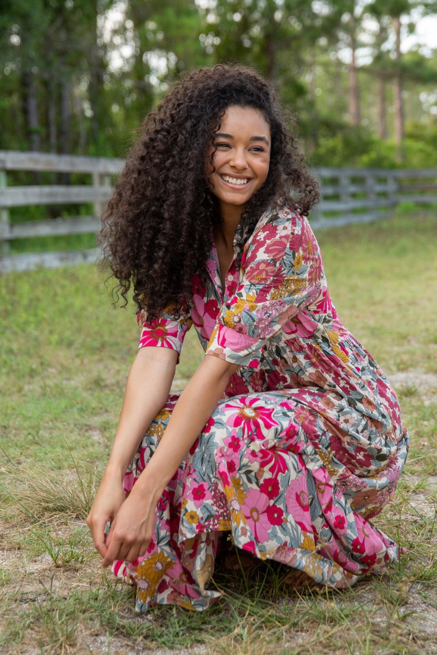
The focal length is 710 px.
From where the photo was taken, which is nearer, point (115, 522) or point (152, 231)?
point (115, 522)

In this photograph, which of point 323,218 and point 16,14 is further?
point 323,218

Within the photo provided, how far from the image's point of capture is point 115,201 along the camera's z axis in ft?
6.60

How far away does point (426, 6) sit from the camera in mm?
17234

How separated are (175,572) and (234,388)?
54 cm

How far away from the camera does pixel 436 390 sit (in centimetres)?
338

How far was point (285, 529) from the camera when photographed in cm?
151

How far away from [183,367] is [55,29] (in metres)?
8.49

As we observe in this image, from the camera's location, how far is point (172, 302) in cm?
189

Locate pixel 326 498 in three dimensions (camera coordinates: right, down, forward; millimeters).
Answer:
(243, 384, 1590)

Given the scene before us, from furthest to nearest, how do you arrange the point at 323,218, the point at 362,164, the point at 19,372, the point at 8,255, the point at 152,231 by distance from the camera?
the point at 362,164
the point at 323,218
the point at 8,255
the point at 19,372
the point at 152,231

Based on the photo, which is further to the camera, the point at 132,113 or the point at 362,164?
the point at 362,164

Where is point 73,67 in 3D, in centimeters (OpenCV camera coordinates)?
(-237, -424, 1154)

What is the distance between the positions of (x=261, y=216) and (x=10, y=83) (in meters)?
9.75

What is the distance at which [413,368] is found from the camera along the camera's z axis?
12.6 feet

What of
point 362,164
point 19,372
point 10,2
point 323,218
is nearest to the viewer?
point 19,372

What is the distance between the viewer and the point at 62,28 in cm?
1089

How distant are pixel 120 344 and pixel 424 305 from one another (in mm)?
2658

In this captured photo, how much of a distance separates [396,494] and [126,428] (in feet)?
3.41

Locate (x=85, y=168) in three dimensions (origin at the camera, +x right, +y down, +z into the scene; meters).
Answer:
(-1.46, -1.75, 7.76)

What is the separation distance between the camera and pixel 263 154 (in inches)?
72.5

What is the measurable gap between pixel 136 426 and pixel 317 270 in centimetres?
59

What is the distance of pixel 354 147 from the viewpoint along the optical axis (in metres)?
16.5
